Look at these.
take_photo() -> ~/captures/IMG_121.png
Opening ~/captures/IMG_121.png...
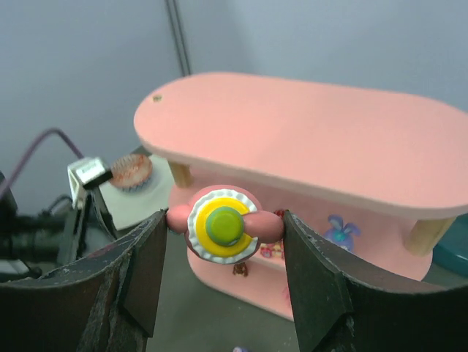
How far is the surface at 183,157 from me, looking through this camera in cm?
29.9
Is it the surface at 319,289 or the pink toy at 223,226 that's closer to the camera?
surface at 319,289
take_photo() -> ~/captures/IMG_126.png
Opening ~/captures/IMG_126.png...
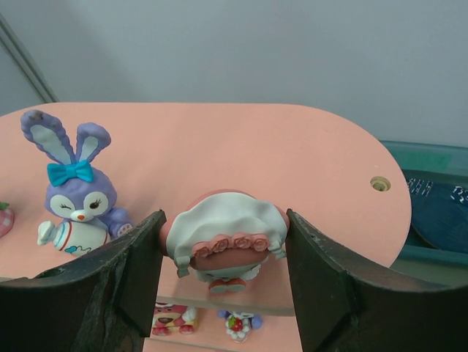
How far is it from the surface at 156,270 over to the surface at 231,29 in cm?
54.4
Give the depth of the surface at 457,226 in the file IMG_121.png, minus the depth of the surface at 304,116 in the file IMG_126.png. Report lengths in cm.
29.0
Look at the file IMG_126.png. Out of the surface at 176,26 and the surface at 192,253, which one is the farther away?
surface at 176,26
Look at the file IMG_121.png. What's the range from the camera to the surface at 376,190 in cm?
24.1
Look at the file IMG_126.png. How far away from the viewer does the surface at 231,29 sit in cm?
55.6
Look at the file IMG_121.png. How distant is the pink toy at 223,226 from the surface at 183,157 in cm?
18.9
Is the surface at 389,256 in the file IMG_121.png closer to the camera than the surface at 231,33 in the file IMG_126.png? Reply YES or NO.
YES
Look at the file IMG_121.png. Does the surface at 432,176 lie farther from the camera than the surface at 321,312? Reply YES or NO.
YES
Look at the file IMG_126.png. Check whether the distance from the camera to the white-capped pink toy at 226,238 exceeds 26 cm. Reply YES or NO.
NO
